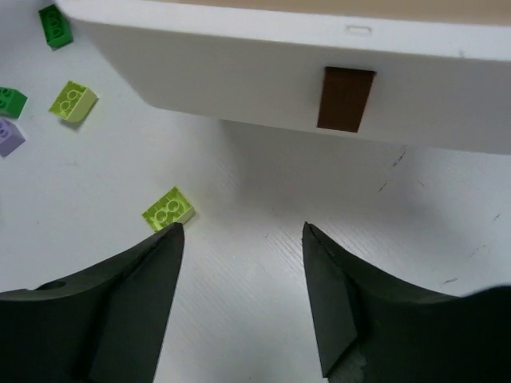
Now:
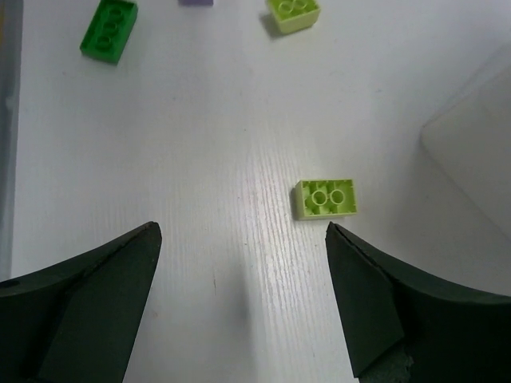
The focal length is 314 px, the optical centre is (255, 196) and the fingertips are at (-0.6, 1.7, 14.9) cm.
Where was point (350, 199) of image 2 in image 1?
[183, 199]
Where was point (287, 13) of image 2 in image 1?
[68, 107]
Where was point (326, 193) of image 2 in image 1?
[164, 209]
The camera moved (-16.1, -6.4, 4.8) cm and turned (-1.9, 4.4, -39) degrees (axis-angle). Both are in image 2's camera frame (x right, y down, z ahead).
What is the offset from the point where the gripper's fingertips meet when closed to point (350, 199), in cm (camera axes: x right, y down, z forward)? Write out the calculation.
Same point in image 1: (183, 199)
Lens distortion: small
Corrected for the turn = (183, 199) rotated by (1.9, -4.4, 39) degrees = (177, 134)
Shift in x = 177 - 350 = -173 px
Pixels from centre = 177 - 255 = -78 px
Depth = (focal length × move right - pixels from centre × move ahead) / shift = (314 × (-16.1) - (-78) × 4.8) / (-173) = (-5055.4 - (-374.4)) / (-173) = -4681 / (-173) = 27.1 cm
Right of the camera = (x - centre x) × depth / focal length = (350 - 255) × 27.1 / 314 = 8.2 cm
Down from the camera = (y - centre y) × depth / focal length = (199 - 196) × 27.1 / 314 = 0.3 cm
From the fingertips = (right, down, depth) - fingertips = (8.2, 0.3, 27.1) - (-0.6, 1.7, 14.9) = (8.8, -1.4, 12.2) cm
Would closing now pinch that exact spot? no
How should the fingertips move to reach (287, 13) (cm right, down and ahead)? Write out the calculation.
Same point in image 1: (68, 107)
Lens distortion: small
Corrected for the turn = (68, 107) rotated by (1.9, -4.4, 39) degrees = (141, -20)
Shift in x = 141 - 287 = -146 px
Pixels from centre = 141 - 255 = -114 px
Depth = (focal length × move right - pixels from centre × move ahead) / shift = (314 × (-16.1) - (-114) × 4.8) / (-146) = (-5055.4 - (-547.2)) / (-146) = -4508.2 / (-146) = 30.9 cm
Right of the camera ≈ 3.2 cm
Down from the camera ≈ -18.3 cm
From the fingertips = (right, down, depth) - fingertips = (3.2, -18.3, 30.9) - (-0.6, 1.7, 14.9) = (3.8, -20.0, 16.0) cm
Would closing now pinch that exact spot? no
